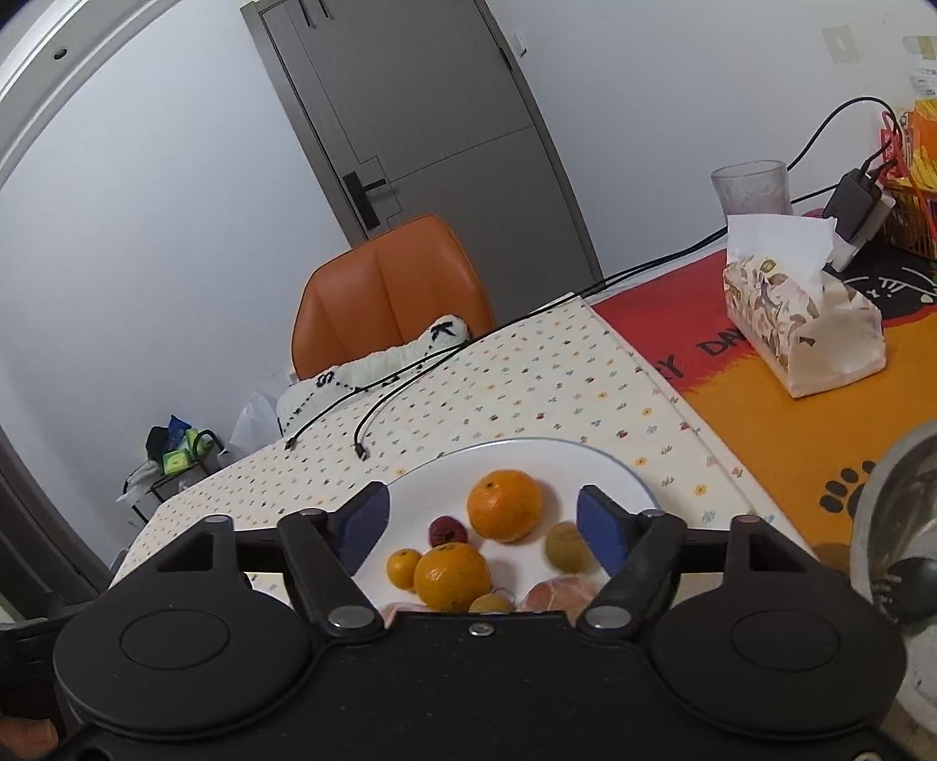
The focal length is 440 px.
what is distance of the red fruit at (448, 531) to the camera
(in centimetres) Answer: 23.7
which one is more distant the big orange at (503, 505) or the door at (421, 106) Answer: door
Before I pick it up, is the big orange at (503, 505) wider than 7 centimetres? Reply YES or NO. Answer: NO
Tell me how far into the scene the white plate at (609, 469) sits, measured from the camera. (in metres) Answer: 0.213
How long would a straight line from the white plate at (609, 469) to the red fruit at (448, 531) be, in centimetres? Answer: 9.6
